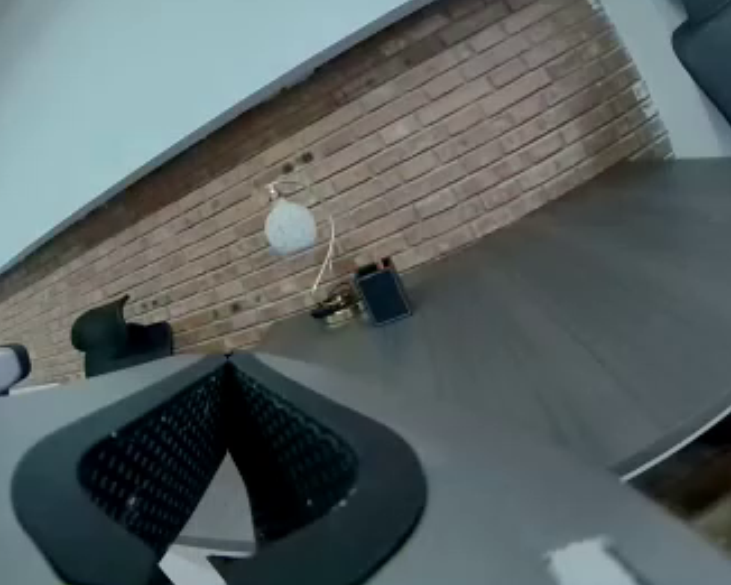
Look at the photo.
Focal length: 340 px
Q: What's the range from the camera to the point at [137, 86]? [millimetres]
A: About 784 mm.
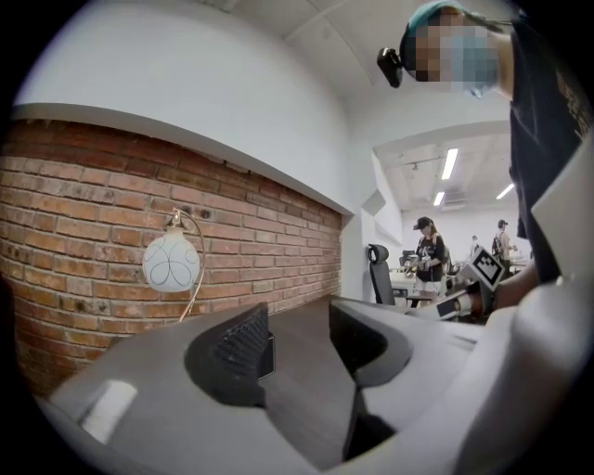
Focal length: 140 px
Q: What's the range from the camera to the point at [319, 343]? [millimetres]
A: About 411 mm.
